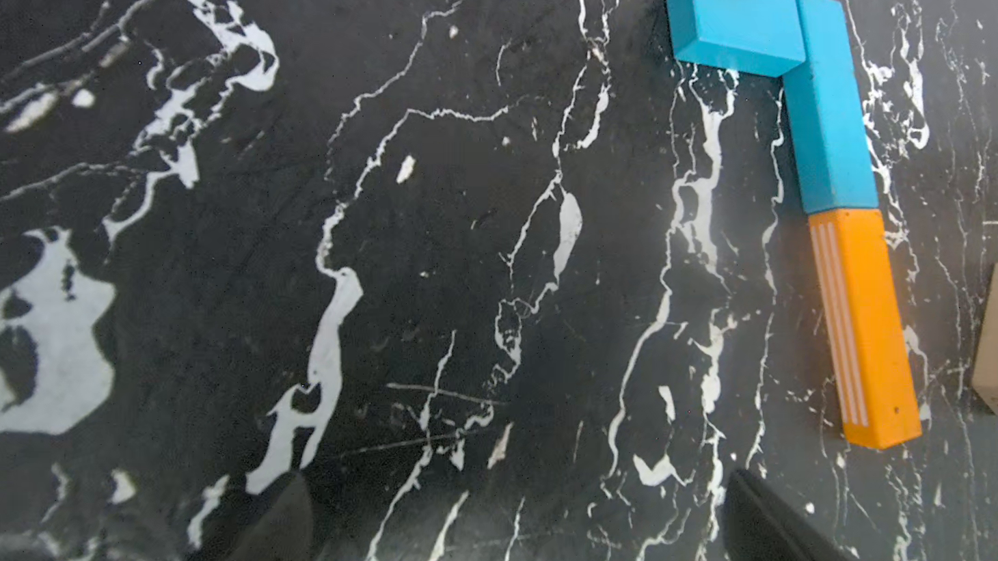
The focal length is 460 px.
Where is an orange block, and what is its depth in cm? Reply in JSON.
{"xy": [867, 338], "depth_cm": 18.0}
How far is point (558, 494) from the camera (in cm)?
13.5
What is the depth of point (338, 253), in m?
0.123
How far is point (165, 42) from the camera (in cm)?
11.5
